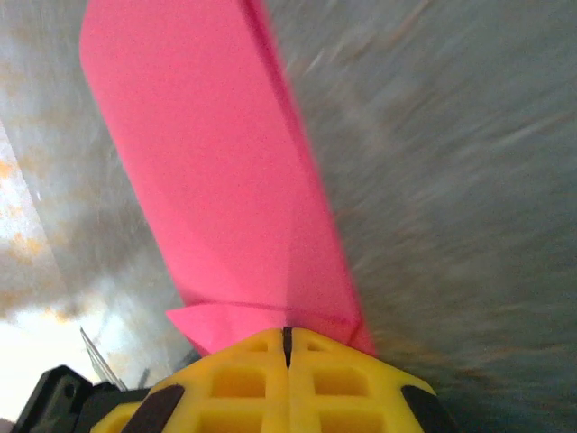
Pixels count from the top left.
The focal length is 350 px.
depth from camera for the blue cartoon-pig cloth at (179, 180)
I'd need a view that shows the blue cartoon-pig cloth, and this one doesn't.
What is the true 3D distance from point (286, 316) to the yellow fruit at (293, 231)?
I'd need a view that shows the yellow fruit, and this one doesn't.
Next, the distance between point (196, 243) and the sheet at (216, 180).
1.3 in
